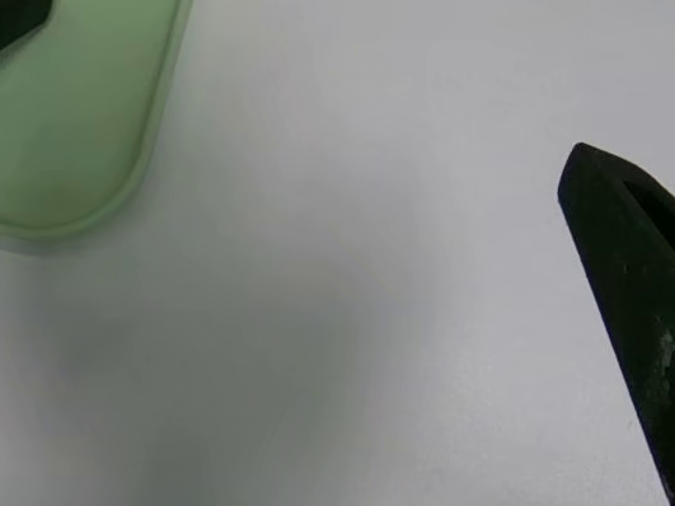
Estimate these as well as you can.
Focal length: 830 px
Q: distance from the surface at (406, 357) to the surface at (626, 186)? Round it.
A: ~15cm
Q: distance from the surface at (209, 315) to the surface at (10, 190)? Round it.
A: ~8cm
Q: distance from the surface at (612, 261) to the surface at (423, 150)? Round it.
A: ~16cm
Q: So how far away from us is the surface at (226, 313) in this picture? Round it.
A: ~26cm
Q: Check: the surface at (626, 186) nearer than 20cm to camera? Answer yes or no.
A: Yes
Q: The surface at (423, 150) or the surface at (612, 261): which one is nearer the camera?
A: The surface at (612, 261)
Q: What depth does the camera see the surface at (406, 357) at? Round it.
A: ~26cm
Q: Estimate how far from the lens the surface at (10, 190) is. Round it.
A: ~26cm
